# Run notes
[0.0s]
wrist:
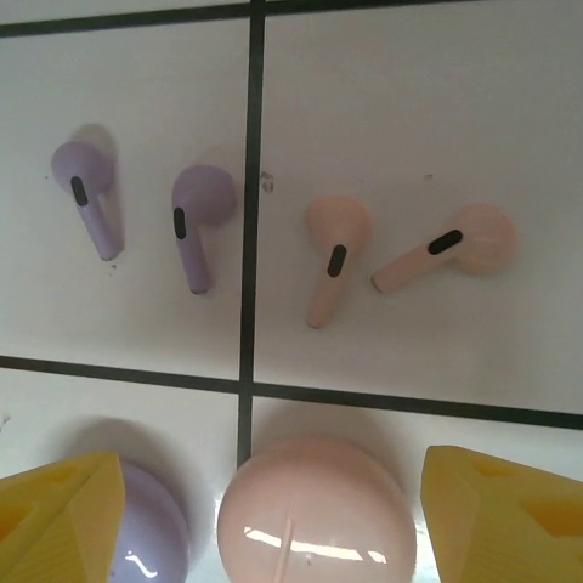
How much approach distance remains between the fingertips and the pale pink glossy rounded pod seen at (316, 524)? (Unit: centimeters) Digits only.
0.8

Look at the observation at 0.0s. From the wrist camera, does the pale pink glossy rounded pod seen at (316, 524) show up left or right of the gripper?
right

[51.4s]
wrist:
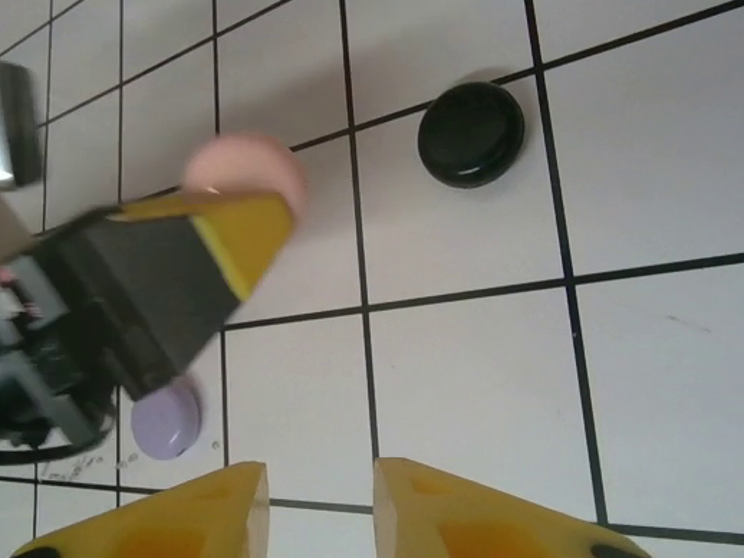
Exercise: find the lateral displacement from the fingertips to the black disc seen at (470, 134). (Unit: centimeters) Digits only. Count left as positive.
-7.0

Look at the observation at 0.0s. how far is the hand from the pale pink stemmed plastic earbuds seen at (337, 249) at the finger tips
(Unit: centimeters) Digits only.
5.1

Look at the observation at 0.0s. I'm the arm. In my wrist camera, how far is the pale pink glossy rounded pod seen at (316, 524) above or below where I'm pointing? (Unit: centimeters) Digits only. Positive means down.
+2.5

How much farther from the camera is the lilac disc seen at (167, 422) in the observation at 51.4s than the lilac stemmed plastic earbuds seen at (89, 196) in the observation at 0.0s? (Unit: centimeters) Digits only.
21.6

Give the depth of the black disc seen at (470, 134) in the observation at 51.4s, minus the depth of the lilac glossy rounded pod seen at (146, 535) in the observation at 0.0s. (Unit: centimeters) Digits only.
12.7

